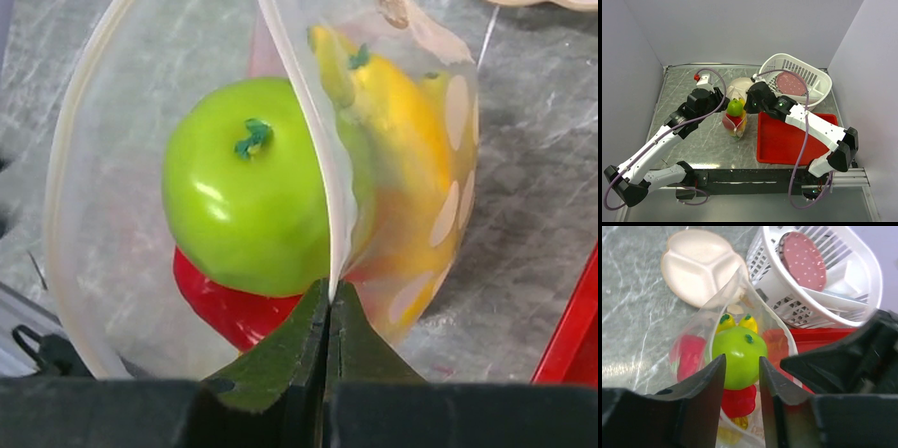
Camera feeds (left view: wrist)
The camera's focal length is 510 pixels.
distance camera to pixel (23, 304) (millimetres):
580
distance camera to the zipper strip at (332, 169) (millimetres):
136
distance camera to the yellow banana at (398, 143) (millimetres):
160
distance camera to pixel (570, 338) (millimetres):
247
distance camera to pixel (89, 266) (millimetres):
531
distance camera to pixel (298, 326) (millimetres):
105
